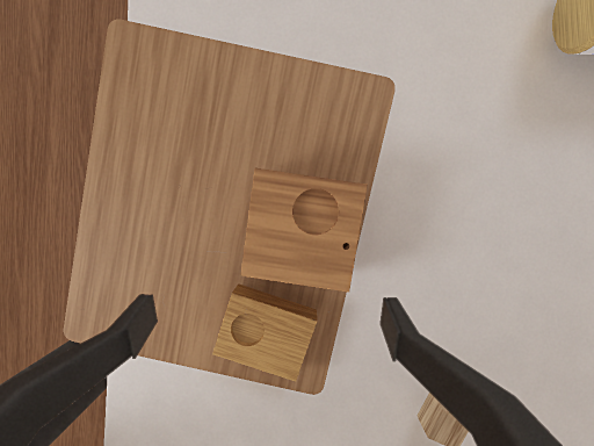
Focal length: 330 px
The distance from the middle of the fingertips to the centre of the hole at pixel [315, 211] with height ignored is 3.5 centimetres.
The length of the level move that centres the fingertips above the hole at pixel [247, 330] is 8.8 centimetres.
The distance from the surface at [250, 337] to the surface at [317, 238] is 11.9 centimetres.
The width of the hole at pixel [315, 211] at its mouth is 3.5 centimetres.
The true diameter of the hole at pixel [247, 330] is 3.0 centimetres.
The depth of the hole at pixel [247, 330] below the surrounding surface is 0.6 centimetres.
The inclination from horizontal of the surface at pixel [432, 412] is 90 degrees.
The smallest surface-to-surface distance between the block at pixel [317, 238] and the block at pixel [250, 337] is 2.7 centimetres.
